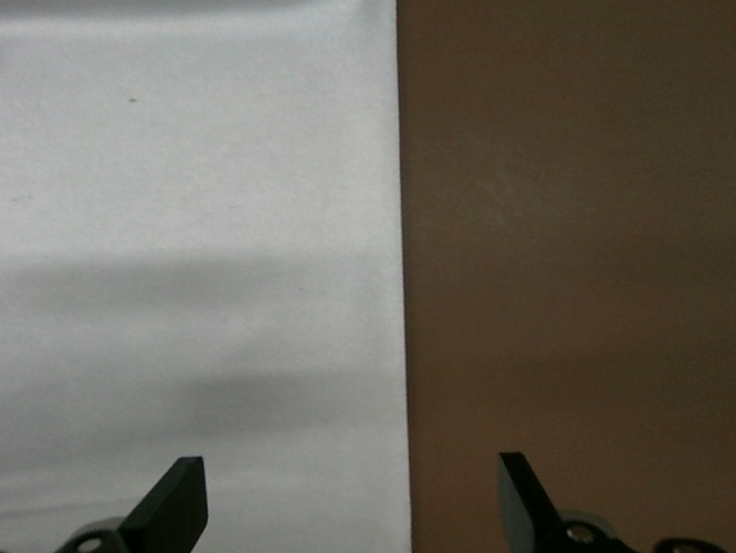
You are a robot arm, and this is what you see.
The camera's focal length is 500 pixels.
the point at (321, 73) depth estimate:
0.307 metres
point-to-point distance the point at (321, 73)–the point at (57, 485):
0.309 metres
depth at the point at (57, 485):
0.319 metres
